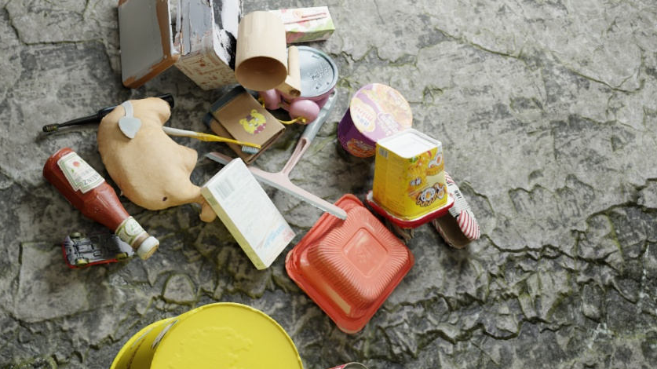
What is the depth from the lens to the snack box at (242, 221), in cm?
111.5
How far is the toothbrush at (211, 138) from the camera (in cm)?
114.7
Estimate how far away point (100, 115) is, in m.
1.135
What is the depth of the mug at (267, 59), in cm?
117.1
